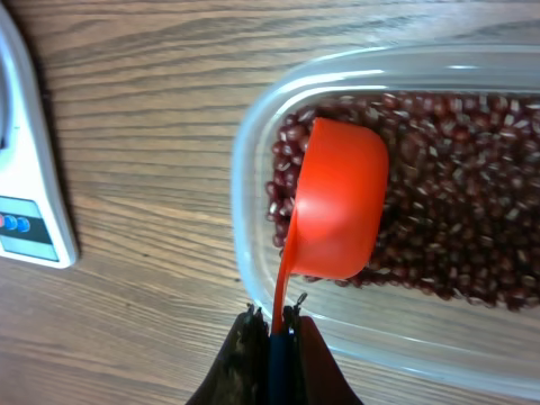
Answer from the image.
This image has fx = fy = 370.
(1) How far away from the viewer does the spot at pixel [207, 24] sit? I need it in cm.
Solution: about 20.4 centimeters
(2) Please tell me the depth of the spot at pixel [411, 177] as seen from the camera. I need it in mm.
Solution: about 158 millimeters
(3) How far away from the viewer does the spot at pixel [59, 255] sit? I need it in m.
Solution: about 0.292 meters
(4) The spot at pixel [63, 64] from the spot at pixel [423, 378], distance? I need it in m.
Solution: about 0.312 meters
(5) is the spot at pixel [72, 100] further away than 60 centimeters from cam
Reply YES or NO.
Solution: NO
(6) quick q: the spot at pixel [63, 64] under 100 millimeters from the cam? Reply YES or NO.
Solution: NO
